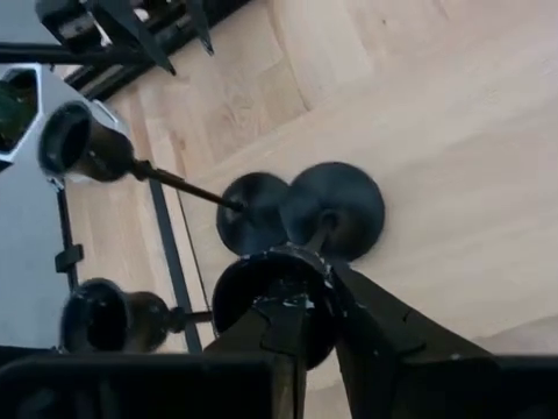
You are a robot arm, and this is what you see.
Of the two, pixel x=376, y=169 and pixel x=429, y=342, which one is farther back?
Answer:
Pixel x=376, y=169
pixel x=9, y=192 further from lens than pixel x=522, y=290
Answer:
Yes
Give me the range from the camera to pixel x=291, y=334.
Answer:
6.5 centimetres
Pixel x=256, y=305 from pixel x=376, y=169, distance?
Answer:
21.3 centimetres
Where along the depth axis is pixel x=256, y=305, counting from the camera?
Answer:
7.7 centimetres
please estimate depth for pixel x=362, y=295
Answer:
8.1 centimetres
